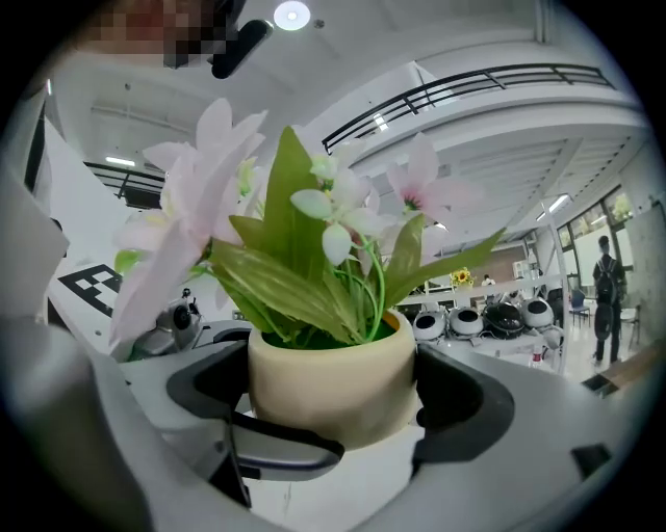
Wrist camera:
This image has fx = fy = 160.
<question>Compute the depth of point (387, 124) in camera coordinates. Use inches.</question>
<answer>Estimated at 63.0in.</answer>
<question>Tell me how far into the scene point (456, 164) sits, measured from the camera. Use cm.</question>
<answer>The depth is 120.4cm.</answer>
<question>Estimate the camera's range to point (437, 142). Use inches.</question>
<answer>Estimated at 40.8in.</answer>
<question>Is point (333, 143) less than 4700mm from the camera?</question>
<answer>yes</answer>
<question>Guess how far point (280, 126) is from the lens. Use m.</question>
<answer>Approximately 2.894m.</answer>
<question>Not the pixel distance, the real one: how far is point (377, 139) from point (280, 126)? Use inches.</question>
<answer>Close to 120.9in.</answer>
